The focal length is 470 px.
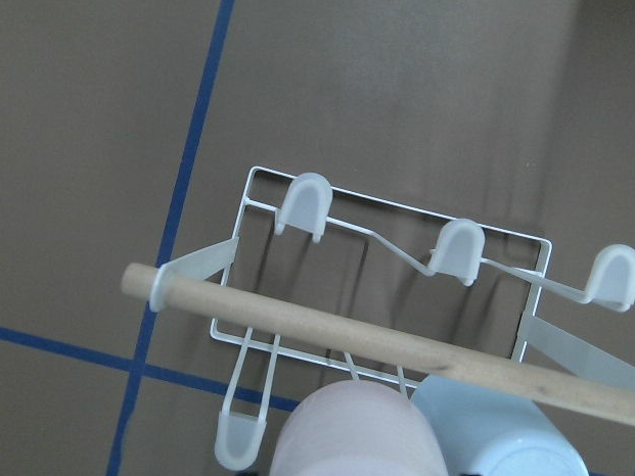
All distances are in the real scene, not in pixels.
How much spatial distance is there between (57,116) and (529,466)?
37.7 cm

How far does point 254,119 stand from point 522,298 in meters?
0.24

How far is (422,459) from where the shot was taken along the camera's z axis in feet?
0.47

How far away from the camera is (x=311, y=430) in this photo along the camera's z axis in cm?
15.7

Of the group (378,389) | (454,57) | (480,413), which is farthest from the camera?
(454,57)

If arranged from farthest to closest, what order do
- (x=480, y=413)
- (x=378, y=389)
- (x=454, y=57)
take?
(x=454, y=57), (x=480, y=413), (x=378, y=389)

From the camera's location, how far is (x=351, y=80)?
0.35 metres

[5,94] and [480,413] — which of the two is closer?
[480,413]

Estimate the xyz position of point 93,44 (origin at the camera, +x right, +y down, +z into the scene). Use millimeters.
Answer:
(-168, -145, 354)

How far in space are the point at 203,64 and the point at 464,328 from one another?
27.9cm

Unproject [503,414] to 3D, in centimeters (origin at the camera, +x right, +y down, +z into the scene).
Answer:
(8.7, 8.2, 22.1)

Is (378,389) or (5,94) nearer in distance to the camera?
(378,389)

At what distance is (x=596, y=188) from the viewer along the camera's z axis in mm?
354

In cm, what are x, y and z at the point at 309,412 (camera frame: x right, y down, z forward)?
(-0.3, 6.3, 17.1)

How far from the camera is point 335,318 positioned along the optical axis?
19.1cm

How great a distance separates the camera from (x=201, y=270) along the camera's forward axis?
24.8 cm

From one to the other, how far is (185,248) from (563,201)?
288mm

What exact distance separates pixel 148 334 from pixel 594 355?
30.1 centimetres

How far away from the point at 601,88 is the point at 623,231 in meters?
0.11

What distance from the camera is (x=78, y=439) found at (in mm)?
369

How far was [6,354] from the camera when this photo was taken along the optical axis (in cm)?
36.6

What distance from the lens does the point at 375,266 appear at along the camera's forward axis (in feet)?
1.17

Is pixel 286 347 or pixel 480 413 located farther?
pixel 286 347
